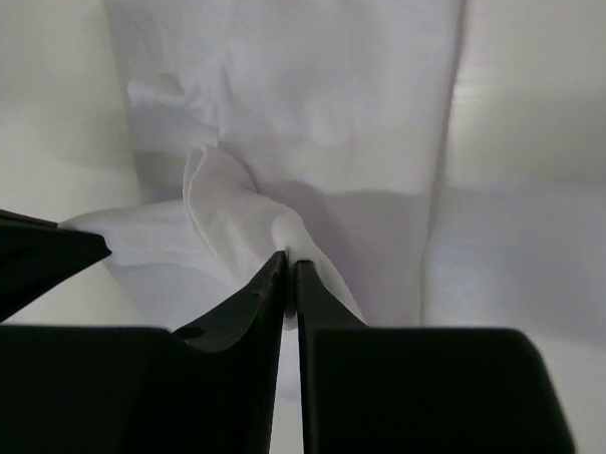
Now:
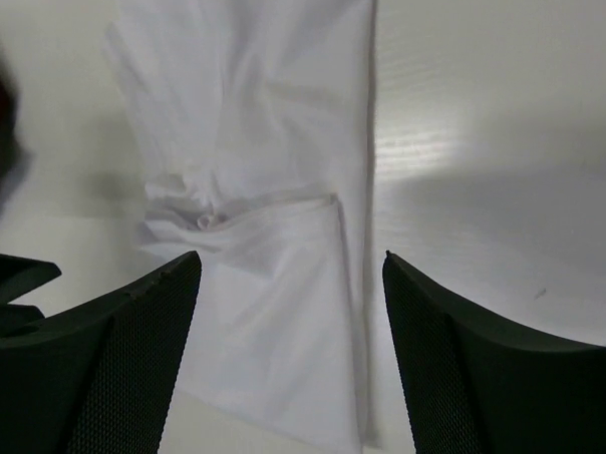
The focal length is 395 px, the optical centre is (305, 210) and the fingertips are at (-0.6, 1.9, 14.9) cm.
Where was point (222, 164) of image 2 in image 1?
[237, 53]
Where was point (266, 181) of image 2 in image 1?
[301, 80]
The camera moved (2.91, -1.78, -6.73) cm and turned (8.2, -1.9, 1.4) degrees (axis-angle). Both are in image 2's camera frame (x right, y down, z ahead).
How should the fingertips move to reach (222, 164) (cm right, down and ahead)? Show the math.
Same point in image 1: (237, 53)
Lens distortion: small
With the camera's turn undone = (237, 53) rotated by (-8.2, 1.9, -1.4) degrees = (250, 117)
Disparity in y = 117 - 164 = -47 px
Pixels from centre = 117 - 210 = -93 px
Depth = (focal length · move down - pixels from centre · move ahead) / disparity = (395 · (-1.78) - (-93) · (-6.73)) / (-47) = (-703.1 - 625.89) / (-47) = -1328.99 / (-47) = 28.3 cm
Right of the camera = (x - centre x) · depth / focal length = (222 - 305) · 28.3 / 395 = -5.9 cm
Down from the camera = (y - centre y) · depth / focal length = (164 - 210) · 28.3 / 395 = -3.3 cm
Offset = (right, down, depth) - fingertips = (-5.9, -3.3, 28.3) - (-0.6, 1.9, 14.9) = (-5.3, -5.2, 13.4) cm
Is that point where the fingertips would close? no
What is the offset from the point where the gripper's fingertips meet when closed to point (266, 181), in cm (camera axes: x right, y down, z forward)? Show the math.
Same point in image 1: (301, 80)
Lens distortion: small
With the camera's turn undone = (301, 80) rotated by (-8.2, 1.9, -1.4) degrees = (312, 140)
Disparity in x = 312 - 266 = 46 px
Pixels from centre = 312 - 305 = 7 px
Depth = (focal length · move right - pixels from centre · move ahead) / disparity = (395 · 2.91 - 7 · (-6.73)) / 46 = (1149.45 - (-47.11)) / 46 = 1196.56 / 46 = 26.0 cm
Right of the camera = (x - centre x) · depth / focal length = (266 - 305) · 26.0 / 395 = -2.6 cm
Down from the camera = (y - centre y) · depth / focal length = (181 - 210) · 26.0 / 395 = -1.9 cm
Offset = (right, down, depth) - fingertips = (-2.6, -1.9, 26.0) - (-0.6, 1.9, 14.9) = (-2.0, -3.8, 11.1) cm
Is that point where the fingertips would close? no
